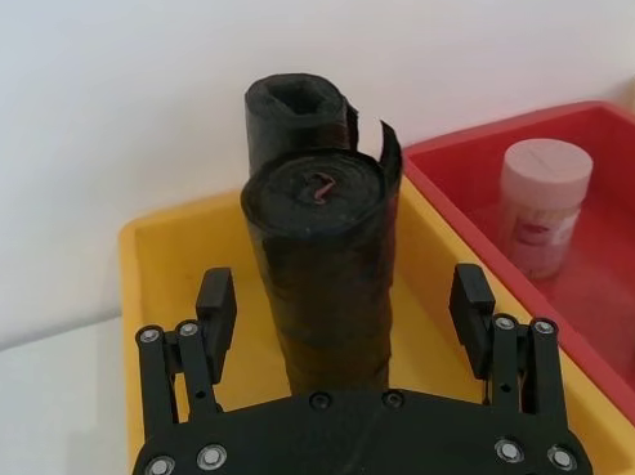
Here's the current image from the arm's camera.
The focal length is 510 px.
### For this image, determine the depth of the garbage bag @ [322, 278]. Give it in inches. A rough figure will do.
6 inches.

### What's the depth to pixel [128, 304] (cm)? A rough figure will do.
26 centimetres.

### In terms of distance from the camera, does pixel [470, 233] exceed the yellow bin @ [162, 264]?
No.

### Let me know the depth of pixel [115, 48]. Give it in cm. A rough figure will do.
26 centimetres.

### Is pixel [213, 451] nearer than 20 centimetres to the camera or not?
Yes.

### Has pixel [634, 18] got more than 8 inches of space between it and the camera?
Yes.

